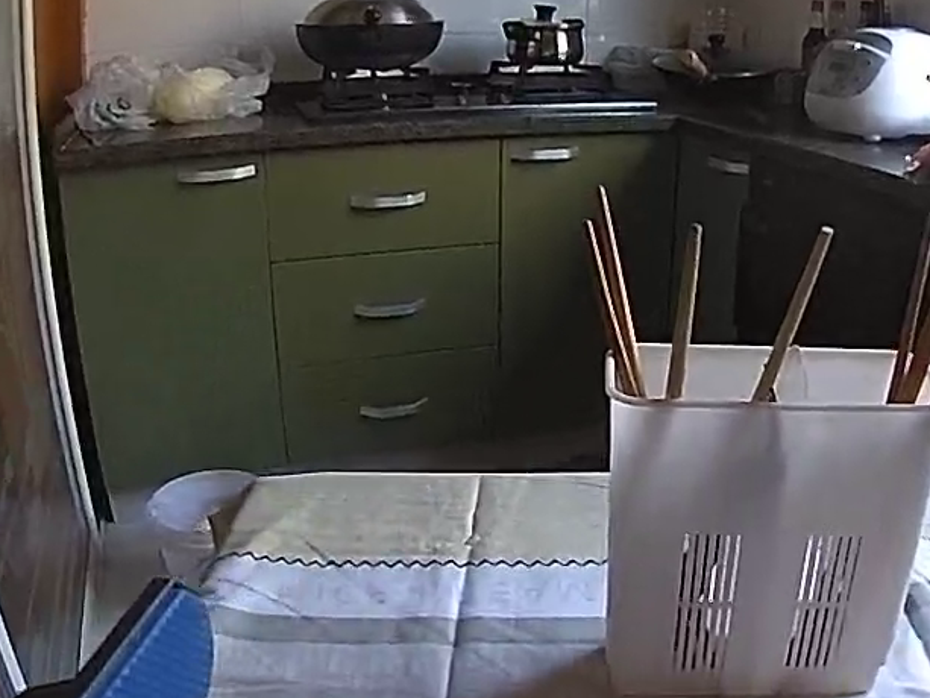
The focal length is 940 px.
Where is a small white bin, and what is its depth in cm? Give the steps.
Pixel: (763, 531)
Edges: (608, 518), (921, 523)
Size in the image = √((921 − 608)² + (523 − 518)²) = 313 px
Actual size ≈ 13.6 cm
Distance from the camera = focal length × actual size / size in the image = 940 × 13.6 / 313 = 40.8 cm
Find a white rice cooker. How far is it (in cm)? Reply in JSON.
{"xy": [873, 79], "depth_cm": 163.1}
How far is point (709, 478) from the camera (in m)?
0.374
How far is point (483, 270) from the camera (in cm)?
191.3
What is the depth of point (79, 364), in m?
1.649
